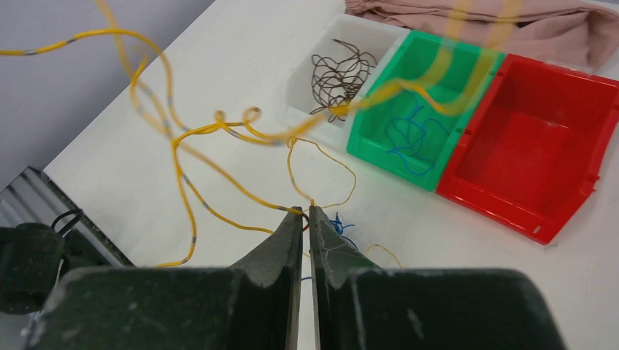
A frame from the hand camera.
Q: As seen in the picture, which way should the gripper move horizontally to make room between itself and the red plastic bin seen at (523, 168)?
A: left
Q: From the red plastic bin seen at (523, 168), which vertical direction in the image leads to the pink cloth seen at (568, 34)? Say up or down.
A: up
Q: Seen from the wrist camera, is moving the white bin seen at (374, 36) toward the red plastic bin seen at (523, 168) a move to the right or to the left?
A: right
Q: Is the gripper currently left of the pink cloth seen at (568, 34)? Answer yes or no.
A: Yes.
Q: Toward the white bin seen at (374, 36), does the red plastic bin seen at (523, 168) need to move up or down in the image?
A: up
